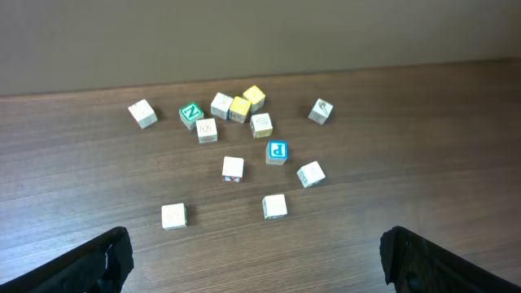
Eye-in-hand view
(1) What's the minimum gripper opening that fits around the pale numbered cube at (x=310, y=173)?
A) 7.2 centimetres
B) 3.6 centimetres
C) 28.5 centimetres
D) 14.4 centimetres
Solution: B) 3.6 centimetres
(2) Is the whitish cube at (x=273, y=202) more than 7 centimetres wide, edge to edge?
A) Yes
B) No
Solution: B) No
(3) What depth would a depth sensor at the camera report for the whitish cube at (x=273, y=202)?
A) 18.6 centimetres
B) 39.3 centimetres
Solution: B) 39.3 centimetres
